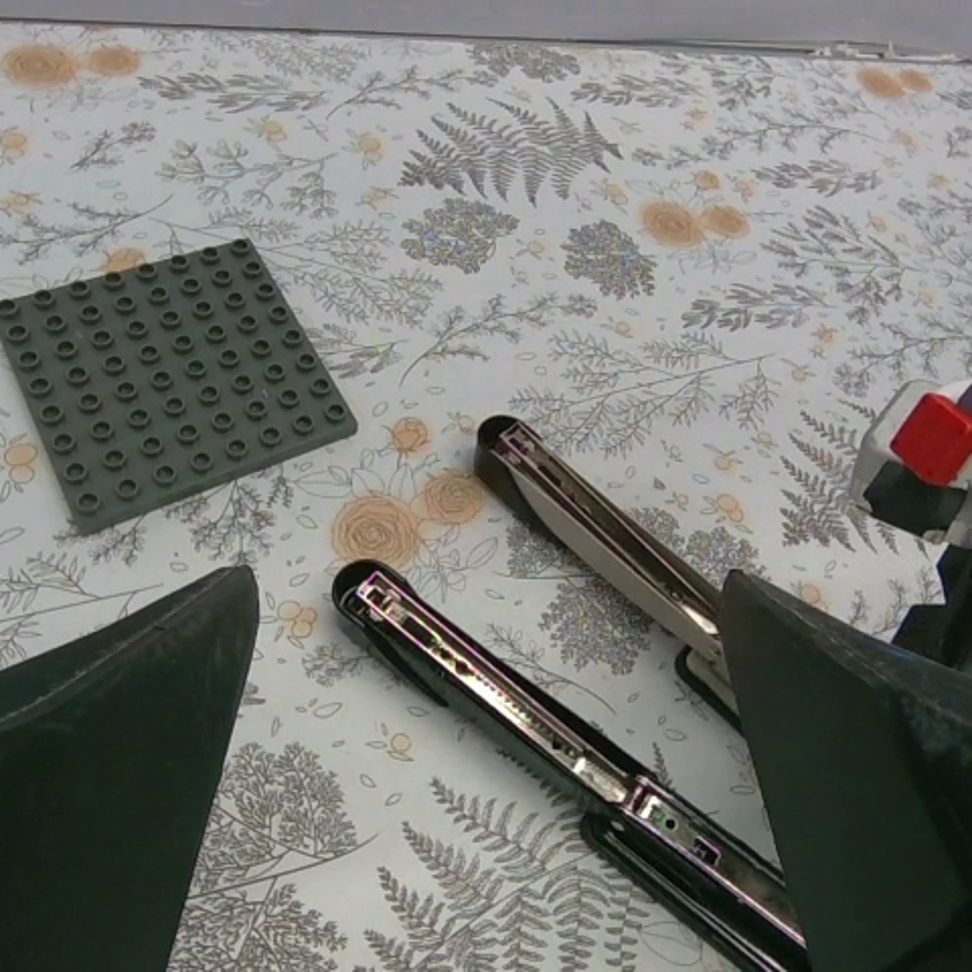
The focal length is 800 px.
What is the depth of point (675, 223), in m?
0.501
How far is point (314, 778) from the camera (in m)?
0.303
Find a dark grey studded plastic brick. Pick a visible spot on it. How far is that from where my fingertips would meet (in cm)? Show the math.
Where the fingertips would meet: pixel (489, 589), depth ~ 14.9 cm
Dark grey studded plastic brick: pixel (173, 375), depth ~ 36.5 cm
Ahead = object depth - fingertip depth = 36.5 - 14.9 = 21.6 cm
Right of the fingertips ~ -14.8 cm
Down from the fingertips ~ -7.2 cm
Total distance = sqrt(ahead**2 + right**2 + down**2) = sqrt(21.6**2 + (-14.8)**2 + (-7.2)**2) = 27.2 cm
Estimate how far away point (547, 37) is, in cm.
59.5
